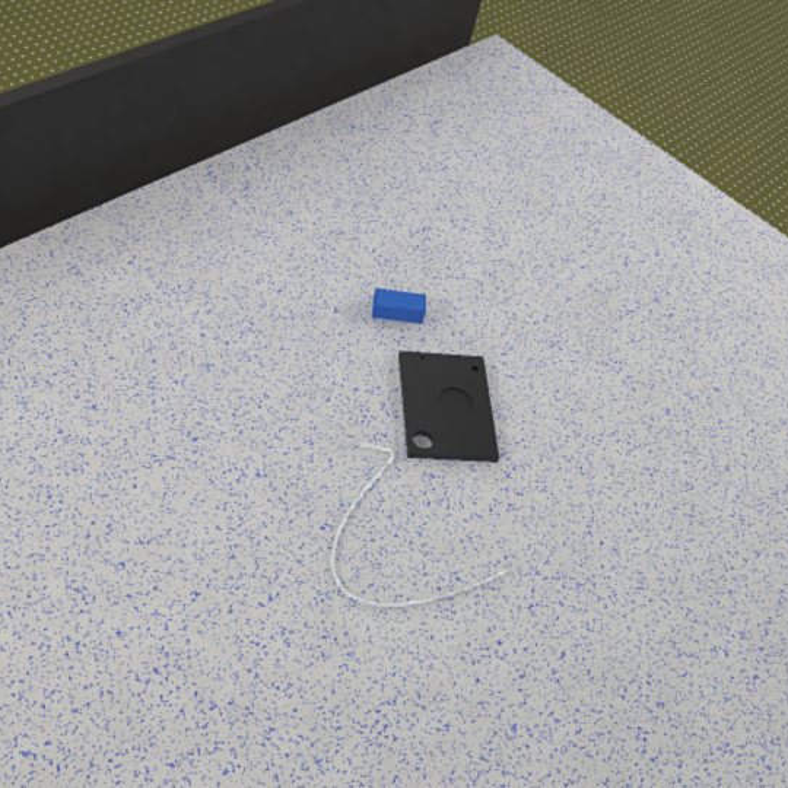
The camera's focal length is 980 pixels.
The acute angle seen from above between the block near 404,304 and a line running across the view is 0°.
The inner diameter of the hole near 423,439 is 2.2 centimeters.
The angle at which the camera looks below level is 50°.
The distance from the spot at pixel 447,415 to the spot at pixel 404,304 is 14.8 centimeters.
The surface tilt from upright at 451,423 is 88°.
